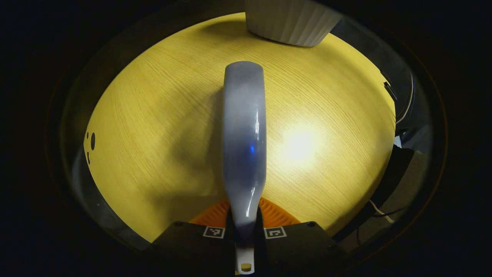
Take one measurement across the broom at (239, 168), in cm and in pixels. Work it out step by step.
Physical size ~ 3.5 cm
Opposite edges: (223, 168), (266, 168)
Apparent size = 266 - 223 = 43 px
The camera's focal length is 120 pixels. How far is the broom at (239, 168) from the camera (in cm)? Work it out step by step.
Depth = focal length * physical size / apparent size = 120 * 3.5 / 43 = 9.8 cm
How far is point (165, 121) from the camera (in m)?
0.15
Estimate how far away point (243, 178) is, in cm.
9.0
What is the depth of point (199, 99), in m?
0.15
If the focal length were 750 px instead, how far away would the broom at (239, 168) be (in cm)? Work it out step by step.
Depth = focal length * physical size / apparent size = 750 * 3.5 / 43 = 61.0 cm
